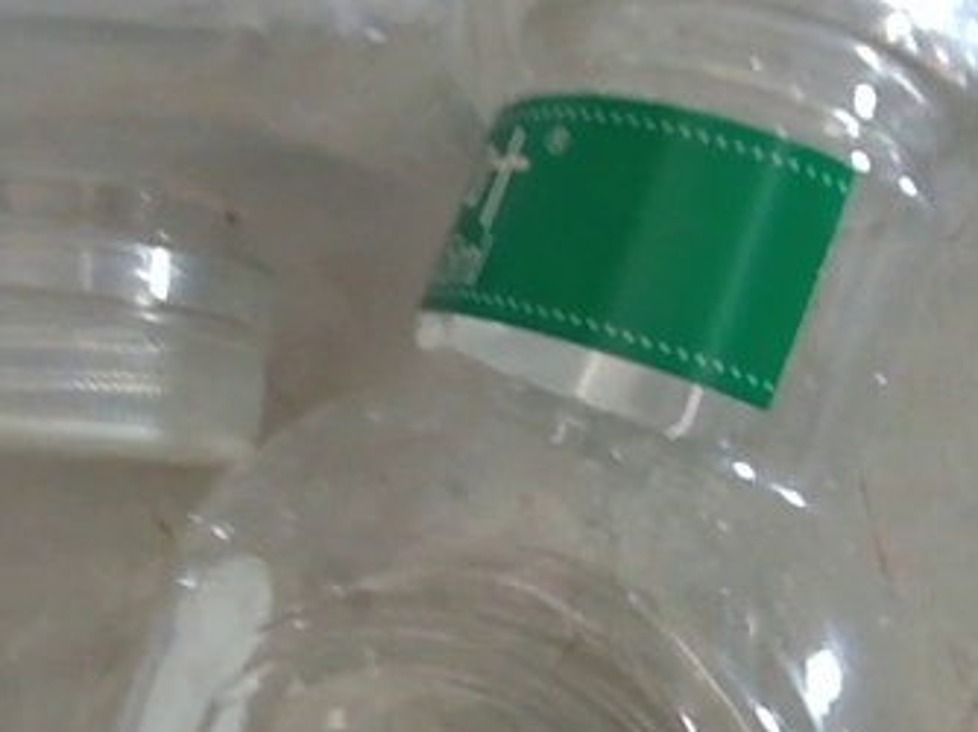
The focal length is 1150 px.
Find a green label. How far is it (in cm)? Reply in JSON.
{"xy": [631, 229], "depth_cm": 8.3}
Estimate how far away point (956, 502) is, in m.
0.121
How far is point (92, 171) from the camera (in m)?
0.093
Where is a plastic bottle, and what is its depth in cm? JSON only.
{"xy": [86, 147], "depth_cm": 9.2}
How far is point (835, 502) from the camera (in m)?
0.124
